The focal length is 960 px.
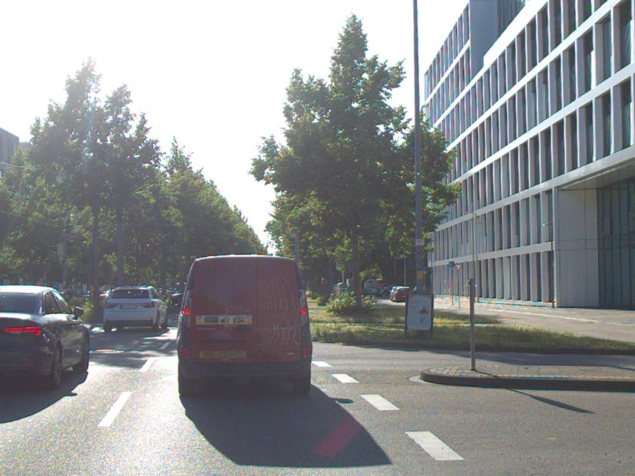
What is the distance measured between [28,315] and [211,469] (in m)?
5.60

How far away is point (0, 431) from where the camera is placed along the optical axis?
30.8 ft

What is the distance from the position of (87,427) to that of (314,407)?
2763 millimetres

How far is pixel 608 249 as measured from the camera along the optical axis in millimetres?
54837

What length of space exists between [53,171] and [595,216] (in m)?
30.6

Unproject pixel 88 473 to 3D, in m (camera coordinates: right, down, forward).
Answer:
(-1.81, 1.78, 7.43)

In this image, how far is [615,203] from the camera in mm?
55144

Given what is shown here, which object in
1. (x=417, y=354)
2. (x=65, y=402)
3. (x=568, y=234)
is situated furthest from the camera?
(x=568, y=234)

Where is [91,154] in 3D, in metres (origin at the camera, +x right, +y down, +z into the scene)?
(-9.94, -3.52, 41.80)

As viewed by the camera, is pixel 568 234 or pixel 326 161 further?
pixel 568 234

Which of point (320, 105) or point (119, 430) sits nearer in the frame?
point (119, 430)

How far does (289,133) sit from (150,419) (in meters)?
30.7

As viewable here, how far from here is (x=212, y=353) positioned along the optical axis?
1156cm

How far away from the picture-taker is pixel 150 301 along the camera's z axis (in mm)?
29220

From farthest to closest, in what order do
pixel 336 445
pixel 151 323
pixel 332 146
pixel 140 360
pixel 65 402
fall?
1. pixel 332 146
2. pixel 151 323
3. pixel 140 360
4. pixel 65 402
5. pixel 336 445

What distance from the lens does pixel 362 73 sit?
1580 inches

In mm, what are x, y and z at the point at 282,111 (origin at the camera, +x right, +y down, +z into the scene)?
(-1493, -5113, 40881)

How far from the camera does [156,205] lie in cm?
4947

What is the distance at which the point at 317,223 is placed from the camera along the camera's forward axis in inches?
1719

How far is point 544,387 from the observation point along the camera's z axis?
1318 centimetres

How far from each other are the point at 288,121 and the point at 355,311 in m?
8.21

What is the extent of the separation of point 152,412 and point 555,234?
47078mm

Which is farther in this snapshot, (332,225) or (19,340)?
(332,225)
